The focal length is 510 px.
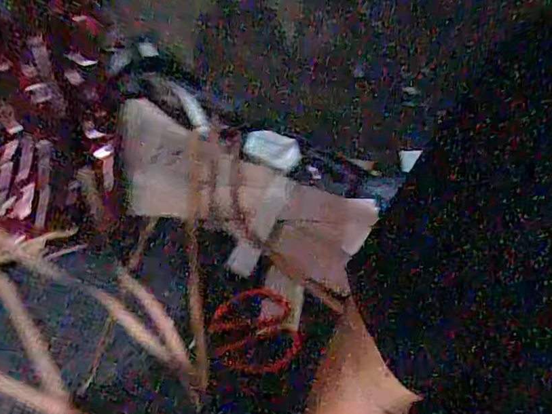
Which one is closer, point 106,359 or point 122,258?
point 106,359

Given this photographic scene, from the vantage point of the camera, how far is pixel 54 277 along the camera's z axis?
69.7cm

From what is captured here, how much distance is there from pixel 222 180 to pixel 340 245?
8.79 inches

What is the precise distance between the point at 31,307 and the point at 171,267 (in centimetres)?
18.7

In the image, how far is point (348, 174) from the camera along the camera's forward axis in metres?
0.77

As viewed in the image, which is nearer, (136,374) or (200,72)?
(136,374)

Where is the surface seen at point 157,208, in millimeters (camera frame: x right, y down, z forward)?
(-183, 3, 782)

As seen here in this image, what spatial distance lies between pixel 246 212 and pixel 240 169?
0.08 metres

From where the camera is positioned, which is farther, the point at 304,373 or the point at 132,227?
the point at 132,227

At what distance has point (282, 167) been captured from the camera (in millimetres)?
832

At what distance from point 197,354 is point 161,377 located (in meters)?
0.05

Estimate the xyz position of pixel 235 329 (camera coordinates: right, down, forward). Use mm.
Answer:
(-55, 164, 679)

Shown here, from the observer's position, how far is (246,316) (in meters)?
0.69

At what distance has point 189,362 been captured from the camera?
63.4 cm

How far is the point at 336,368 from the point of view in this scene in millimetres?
606

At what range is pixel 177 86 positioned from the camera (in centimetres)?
84.7

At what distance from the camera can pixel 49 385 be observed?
0.61 m

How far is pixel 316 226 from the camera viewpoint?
73.8 centimetres

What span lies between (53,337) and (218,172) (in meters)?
0.34

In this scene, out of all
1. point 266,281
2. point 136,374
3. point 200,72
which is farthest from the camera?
point 200,72

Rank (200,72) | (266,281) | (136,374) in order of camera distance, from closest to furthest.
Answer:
(136,374), (266,281), (200,72)

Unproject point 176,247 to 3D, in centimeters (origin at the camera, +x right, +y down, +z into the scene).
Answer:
(-14.5, 5.9, 73.9)

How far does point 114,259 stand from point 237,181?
0.727 ft
